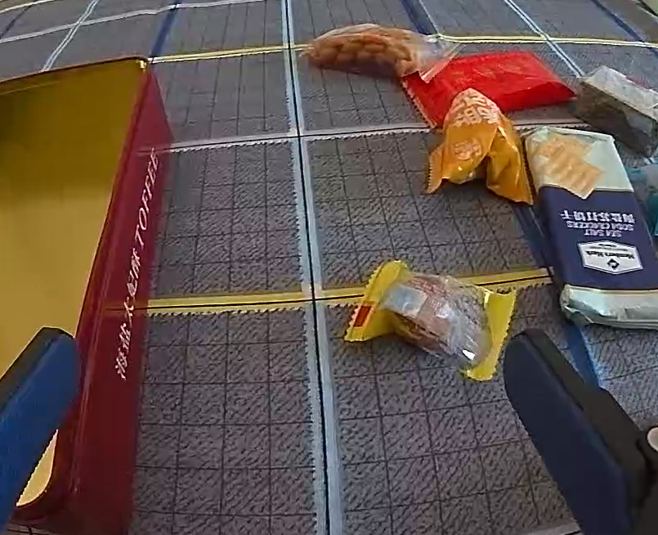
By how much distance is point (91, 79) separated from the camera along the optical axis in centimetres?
25.3

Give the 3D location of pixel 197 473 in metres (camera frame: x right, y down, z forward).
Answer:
(-0.044, 0.074, 0.163)

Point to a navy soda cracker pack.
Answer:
(603, 237)

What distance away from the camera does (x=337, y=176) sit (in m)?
0.255

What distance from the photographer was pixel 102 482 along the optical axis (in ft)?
0.430

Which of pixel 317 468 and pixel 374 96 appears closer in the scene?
pixel 317 468

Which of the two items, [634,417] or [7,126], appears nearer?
[634,417]

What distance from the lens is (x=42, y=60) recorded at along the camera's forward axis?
36.4cm

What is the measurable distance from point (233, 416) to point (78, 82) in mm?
210

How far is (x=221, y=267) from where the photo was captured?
0.220 m

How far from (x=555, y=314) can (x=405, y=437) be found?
8.3 centimetres

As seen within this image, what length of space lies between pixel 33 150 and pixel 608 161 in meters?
0.343

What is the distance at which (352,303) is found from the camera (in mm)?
207

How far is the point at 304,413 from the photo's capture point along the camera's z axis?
177 mm

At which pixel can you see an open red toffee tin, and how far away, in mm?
(124, 237), 182 mm

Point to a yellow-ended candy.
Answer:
(431, 315)

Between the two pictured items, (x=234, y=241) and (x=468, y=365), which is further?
(x=234, y=241)

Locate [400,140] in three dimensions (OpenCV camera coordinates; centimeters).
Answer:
(4.1, -7.0, 27.1)

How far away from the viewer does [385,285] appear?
19.8cm

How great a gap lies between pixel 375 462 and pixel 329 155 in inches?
6.40
